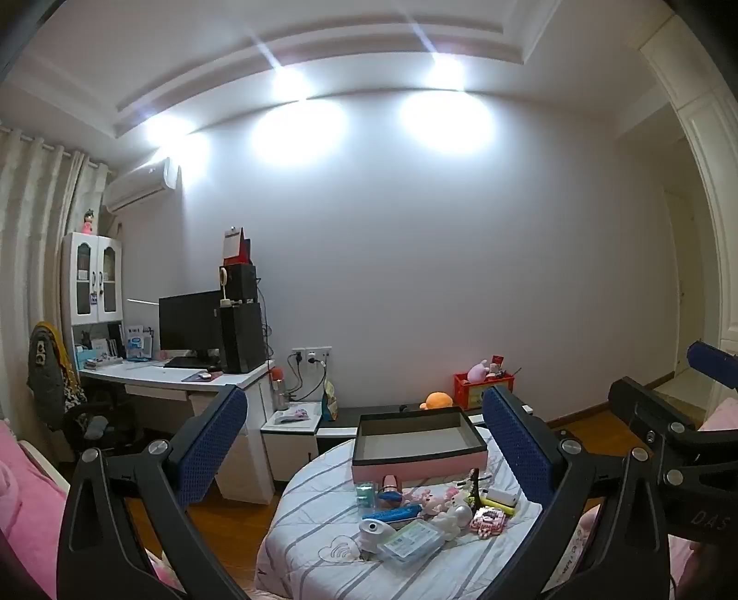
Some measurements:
Judging by eye, the spot at pixel column 541, row 145 is 5.2 feet from the camera.
Along the camera's viewing axis, the spot at pixel column 337, row 308 is 5.5 feet out.
Seen from the camera, the spot at pixel column 530, row 380 lies at a depth of 5.3 feet.
